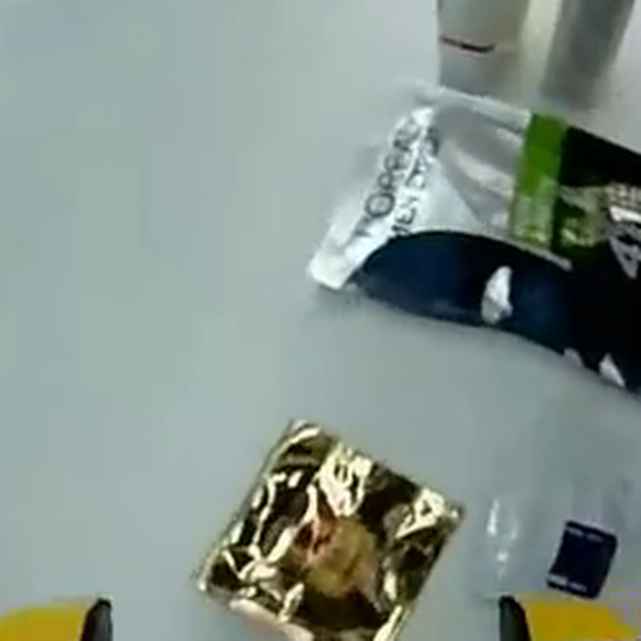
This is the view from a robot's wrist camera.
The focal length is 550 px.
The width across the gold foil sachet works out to 2.4in.
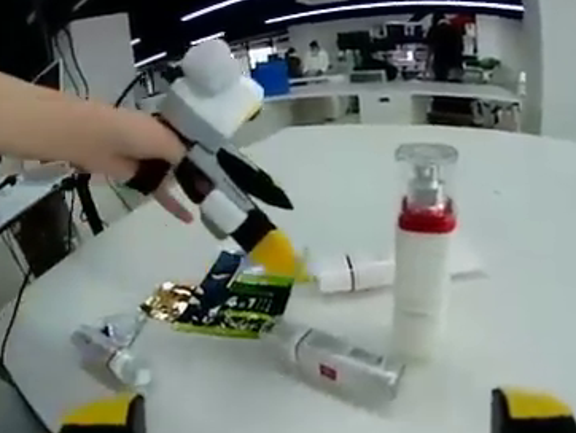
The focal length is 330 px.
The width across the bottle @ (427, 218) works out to 1.4in.
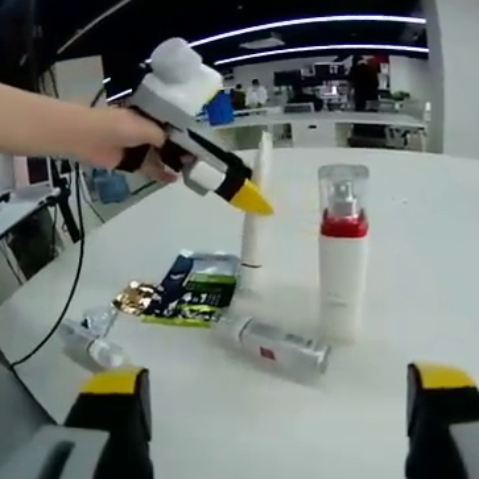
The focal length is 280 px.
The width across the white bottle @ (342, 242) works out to 1.5in.
